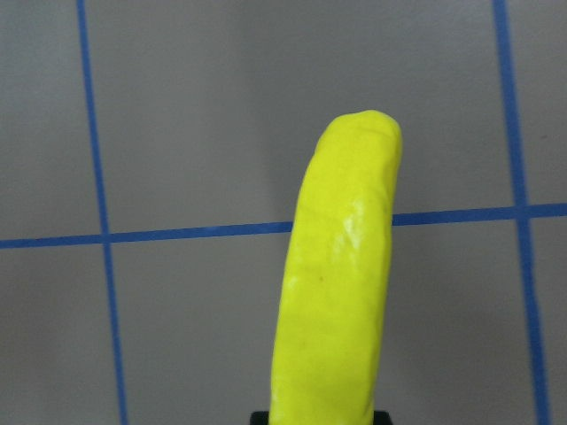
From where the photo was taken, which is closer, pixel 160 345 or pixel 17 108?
pixel 160 345

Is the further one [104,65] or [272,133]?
[104,65]

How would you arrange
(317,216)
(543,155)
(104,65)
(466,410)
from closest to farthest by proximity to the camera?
(317,216) → (543,155) → (466,410) → (104,65)

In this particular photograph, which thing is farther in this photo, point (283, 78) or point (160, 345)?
point (160, 345)

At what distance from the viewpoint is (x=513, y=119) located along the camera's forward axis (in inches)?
12.51

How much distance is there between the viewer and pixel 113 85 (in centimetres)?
43.9

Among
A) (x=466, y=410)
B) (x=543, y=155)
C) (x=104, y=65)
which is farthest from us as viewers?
(x=104, y=65)

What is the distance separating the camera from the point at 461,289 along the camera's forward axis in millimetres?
334

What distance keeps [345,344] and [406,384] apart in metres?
0.265

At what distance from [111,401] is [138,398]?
3.8cm

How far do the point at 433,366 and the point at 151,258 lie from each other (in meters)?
0.290

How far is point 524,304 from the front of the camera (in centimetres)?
31.9

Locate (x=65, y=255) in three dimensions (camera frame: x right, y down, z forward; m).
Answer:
(-0.251, 0.051, 0.469)

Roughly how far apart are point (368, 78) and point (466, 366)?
0.254 meters

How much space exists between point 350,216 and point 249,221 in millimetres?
265

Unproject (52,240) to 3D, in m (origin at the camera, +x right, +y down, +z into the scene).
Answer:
(-0.269, 0.034, 0.474)

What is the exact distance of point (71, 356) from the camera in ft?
1.546

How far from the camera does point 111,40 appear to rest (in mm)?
438

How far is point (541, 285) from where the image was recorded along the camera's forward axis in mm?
316

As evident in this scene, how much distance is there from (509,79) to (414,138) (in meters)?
0.083

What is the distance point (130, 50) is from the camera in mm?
431

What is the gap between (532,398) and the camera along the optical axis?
31.9 cm

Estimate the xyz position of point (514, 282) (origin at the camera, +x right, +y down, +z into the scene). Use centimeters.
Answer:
(18.2, 5.7, 32.1)
